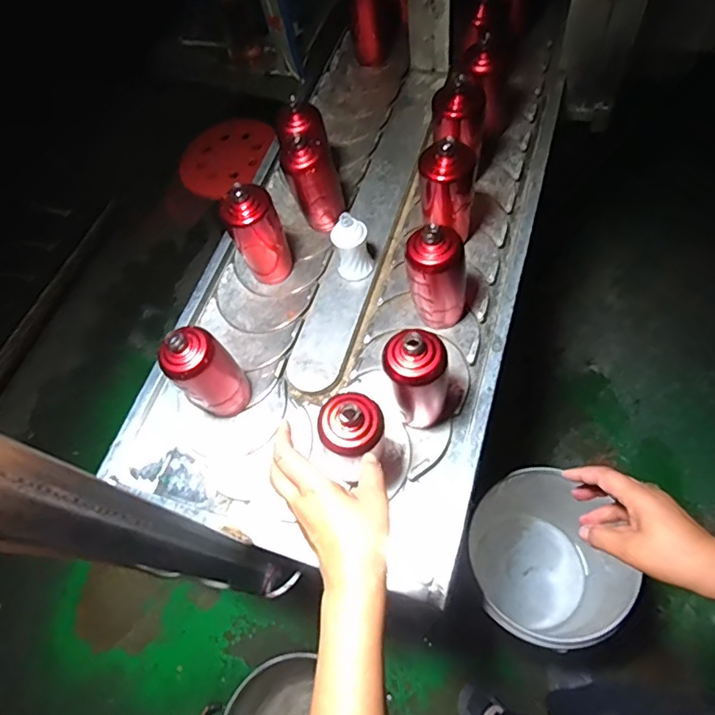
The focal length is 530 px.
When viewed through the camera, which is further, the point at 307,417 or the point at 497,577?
the point at 497,577

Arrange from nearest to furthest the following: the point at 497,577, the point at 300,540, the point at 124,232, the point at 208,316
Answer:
the point at 300,540
the point at 208,316
the point at 497,577
the point at 124,232

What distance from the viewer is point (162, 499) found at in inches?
30.49

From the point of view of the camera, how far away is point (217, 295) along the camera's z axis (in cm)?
95.0

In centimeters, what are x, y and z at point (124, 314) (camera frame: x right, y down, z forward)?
(-85.3, -15.9, 193.2)

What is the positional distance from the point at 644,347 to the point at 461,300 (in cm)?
96.1

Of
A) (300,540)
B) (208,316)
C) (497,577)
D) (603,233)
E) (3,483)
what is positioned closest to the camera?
(3,483)

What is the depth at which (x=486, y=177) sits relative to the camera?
1012mm

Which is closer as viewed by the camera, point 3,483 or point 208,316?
point 3,483

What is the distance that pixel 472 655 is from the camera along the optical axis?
1.208 metres

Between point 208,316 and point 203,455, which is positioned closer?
point 203,455

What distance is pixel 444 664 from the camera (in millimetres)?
1227

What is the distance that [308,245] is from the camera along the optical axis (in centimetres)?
101.1

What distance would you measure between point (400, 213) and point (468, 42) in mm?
404

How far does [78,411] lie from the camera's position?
1.839 meters

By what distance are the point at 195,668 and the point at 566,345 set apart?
4.362 feet

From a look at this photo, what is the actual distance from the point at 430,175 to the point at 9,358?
1581 millimetres

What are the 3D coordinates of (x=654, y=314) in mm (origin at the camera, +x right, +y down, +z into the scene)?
(862, -126, 1583)

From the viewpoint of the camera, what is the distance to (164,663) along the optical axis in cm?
136.2

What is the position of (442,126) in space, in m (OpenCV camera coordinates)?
(0.138, -0.378, 0.881)

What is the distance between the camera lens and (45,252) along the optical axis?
1892 mm

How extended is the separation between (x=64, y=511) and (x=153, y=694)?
1.264 metres

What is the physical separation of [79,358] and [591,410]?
1.671 meters
